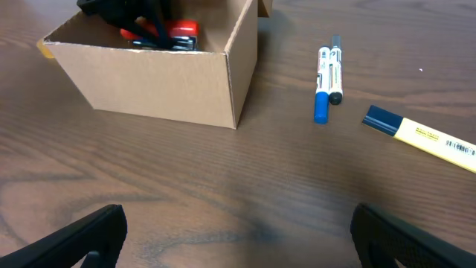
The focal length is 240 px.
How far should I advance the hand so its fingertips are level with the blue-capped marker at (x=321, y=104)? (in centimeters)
19
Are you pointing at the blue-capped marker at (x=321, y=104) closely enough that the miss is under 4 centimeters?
Nope.
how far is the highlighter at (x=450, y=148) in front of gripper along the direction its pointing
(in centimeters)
13
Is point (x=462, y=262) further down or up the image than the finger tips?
Down.
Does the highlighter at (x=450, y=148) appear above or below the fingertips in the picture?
Above.
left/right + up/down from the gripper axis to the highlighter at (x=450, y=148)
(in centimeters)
20 right and 4 down
